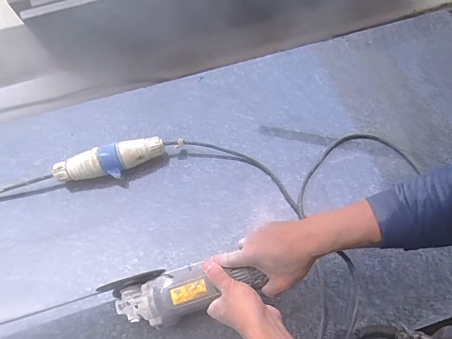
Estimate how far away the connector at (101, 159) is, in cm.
67.4
